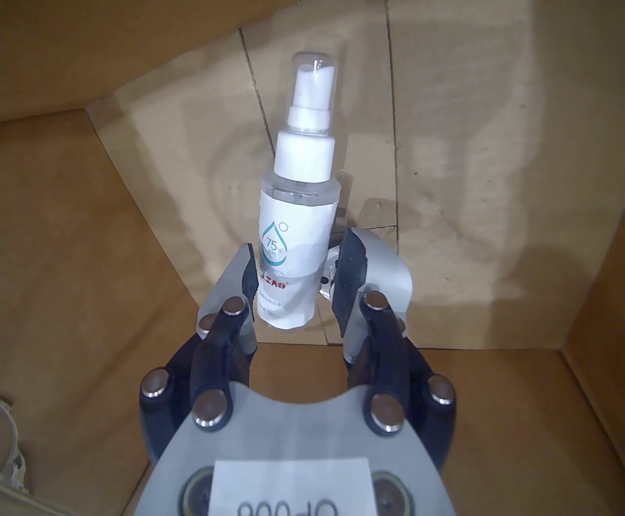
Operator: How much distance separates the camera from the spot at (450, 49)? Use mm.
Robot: 83 mm
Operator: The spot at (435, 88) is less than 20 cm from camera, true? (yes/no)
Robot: yes
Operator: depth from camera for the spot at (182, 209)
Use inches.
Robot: 6.4 in
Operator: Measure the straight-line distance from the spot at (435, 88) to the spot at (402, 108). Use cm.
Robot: 1.5 cm
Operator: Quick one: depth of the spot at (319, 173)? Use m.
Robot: 0.088 m
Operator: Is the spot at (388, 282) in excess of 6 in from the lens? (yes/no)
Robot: no
